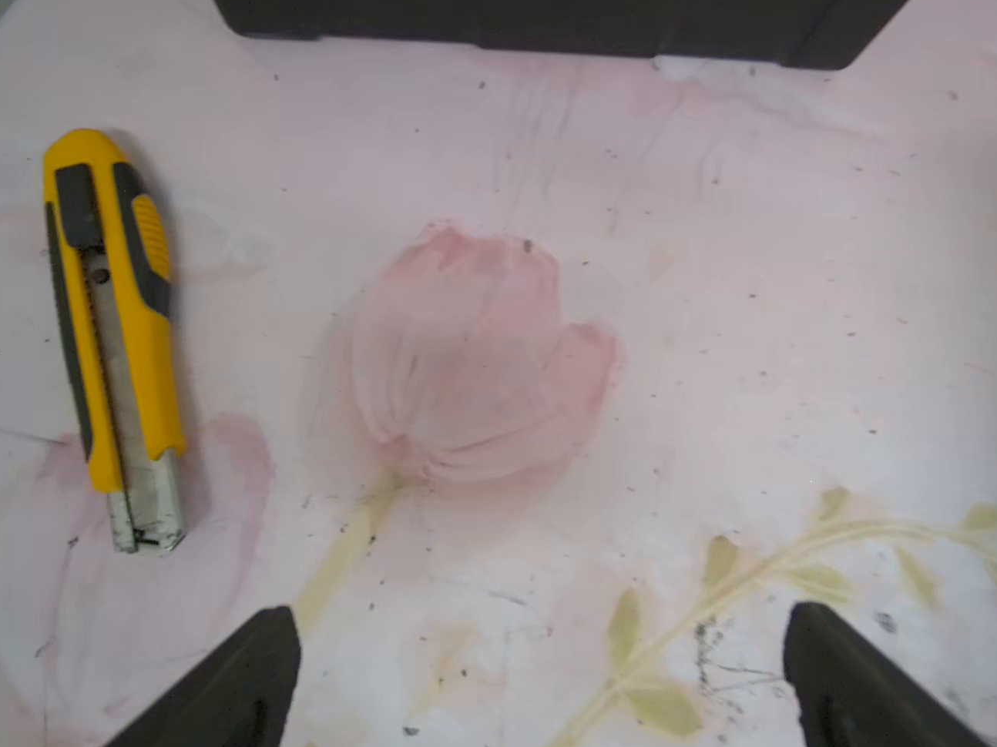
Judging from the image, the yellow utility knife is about 15.3 cm long.
